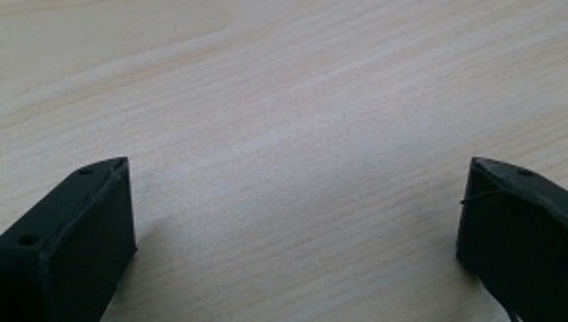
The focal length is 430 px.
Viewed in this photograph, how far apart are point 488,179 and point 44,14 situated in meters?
0.143

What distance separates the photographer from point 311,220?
0.108 metres

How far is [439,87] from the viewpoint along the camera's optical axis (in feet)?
0.422

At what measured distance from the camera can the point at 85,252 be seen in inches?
2.69

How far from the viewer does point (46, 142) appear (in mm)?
116

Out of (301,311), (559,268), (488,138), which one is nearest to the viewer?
(559,268)

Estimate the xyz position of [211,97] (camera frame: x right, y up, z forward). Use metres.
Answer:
(-0.022, 0.019, 0.125)

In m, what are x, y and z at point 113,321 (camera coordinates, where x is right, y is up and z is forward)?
(-0.039, -0.037, 0.095)

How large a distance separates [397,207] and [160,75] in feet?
0.258

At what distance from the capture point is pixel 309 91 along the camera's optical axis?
127 millimetres

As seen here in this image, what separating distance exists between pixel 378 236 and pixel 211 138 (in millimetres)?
51

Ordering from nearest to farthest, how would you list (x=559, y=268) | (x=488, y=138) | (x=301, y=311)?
(x=559, y=268), (x=301, y=311), (x=488, y=138)

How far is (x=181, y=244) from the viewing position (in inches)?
4.09

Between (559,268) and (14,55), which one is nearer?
(559,268)

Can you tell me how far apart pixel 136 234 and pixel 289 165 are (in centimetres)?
4.3

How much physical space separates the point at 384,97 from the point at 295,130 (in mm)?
29

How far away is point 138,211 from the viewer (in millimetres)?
107

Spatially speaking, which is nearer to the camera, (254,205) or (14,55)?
(254,205)

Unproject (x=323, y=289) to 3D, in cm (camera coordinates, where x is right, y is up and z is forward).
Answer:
(0.9, -3.0, 10.0)

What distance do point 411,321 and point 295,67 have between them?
0.077m

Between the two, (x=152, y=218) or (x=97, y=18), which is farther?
(x=97, y=18)

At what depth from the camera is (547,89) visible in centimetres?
12.9

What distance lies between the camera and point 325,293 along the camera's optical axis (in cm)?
9.9
